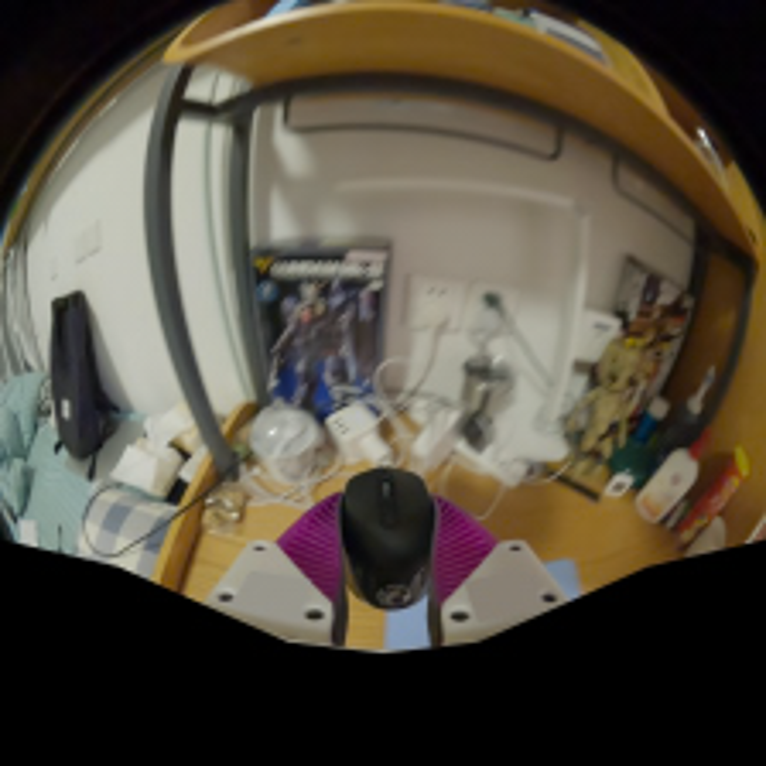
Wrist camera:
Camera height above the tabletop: 38.2 cm
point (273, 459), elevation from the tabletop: 6.8 cm
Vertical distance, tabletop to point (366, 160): 43.0 cm
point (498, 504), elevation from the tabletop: 0.0 cm
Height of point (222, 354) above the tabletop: 9.9 cm
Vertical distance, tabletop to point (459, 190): 39.3 cm
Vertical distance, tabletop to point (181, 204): 40.0 cm
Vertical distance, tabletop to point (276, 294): 24.1 cm
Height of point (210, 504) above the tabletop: 1.9 cm
